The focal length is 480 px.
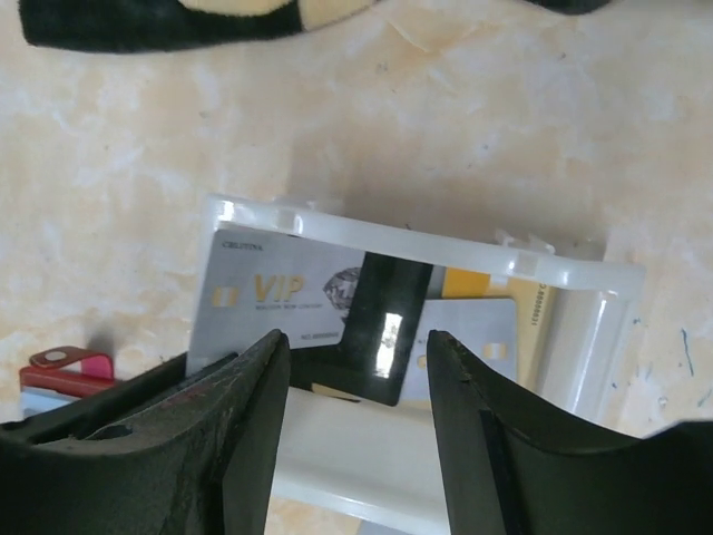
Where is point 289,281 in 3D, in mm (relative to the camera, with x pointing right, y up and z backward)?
(-30, -6, -217)

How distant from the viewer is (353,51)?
246mm

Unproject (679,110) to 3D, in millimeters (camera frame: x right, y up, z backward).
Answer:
(152, 74, -220)

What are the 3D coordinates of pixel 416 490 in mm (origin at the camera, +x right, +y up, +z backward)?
(25, -95, -202)

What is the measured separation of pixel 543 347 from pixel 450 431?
0.150 metres

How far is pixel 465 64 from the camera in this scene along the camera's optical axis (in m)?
0.236

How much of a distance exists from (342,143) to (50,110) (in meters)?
0.176

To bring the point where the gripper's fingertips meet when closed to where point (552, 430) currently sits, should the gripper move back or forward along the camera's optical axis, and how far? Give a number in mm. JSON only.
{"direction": "back", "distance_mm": 78}

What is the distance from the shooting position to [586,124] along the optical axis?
229mm

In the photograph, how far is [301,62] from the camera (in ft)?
0.827

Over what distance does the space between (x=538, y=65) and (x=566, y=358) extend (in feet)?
0.470

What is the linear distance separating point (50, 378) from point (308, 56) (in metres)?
0.250

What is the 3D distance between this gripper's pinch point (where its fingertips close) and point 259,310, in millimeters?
75

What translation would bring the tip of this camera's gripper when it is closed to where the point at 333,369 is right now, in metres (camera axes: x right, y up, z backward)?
(-0.013, -0.034, -0.114)

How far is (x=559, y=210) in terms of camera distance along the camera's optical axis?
23.7cm

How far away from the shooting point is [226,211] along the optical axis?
0.611 feet

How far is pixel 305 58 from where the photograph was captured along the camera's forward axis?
0.824 feet

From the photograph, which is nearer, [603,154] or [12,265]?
[603,154]

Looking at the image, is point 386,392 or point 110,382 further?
point 110,382

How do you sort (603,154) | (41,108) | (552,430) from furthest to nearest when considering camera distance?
(41,108), (603,154), (552,430)

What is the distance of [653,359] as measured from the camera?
0.782 feet

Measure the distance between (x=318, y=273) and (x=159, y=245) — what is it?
0.112 metres

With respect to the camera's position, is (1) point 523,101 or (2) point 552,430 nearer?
(2) point 552,430

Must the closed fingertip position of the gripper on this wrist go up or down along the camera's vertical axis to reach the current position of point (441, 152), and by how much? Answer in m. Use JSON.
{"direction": "up", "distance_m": 0.080}

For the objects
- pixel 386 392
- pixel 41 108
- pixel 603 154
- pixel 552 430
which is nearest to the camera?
pixel 552 430

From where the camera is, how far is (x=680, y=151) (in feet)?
0.730

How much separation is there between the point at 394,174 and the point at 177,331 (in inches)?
6.22
